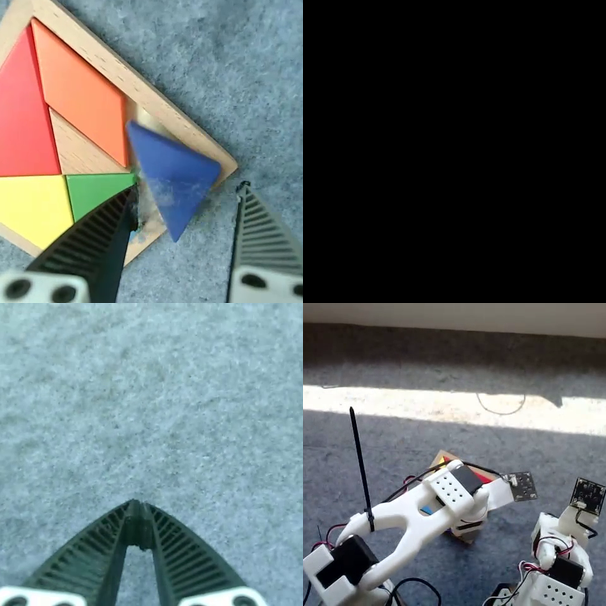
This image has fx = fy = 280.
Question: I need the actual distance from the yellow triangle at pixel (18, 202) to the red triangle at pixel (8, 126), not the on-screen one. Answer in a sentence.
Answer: The yellow triangle at pixel (18, 202) and the red triangle at pixel (8, 126) sit about 4.2 cm from each other.

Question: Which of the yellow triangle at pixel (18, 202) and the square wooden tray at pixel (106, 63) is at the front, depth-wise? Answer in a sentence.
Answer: Of the yellow triangle at pixel (18, 202) and the square wooden tray at pixel (106, 63), the one in front from the camera's view is the square wooden tray.

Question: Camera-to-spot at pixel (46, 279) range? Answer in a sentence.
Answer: The camera sees the spot at pixel (46, 279) at a depth of 7.4 cm.

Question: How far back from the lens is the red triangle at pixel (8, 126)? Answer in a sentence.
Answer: Judging by eye, the red triangle at pixel (8, 126) is 13.5 cm from the camera.

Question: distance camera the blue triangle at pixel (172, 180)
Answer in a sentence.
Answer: The distance from the camera to the blue triangle at pixel (172, 180) is 13.4 cm.

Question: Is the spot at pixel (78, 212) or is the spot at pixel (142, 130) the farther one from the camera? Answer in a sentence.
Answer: Between the spot at pixel (78, 212) and the spot at pixel (142, 130), the more distant from the lens is the spot at pixel (78, 212).

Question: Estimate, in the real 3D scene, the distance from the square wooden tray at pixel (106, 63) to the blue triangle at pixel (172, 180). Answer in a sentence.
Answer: A straight line from the square wooden tray at pixel (106, 63) to the blue triangle at pixel (172, 180) would be 6.0 cm long.

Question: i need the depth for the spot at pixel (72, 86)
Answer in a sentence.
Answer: The distance from the camera to the spot at pixel (72, 86) is 12.6 cm.

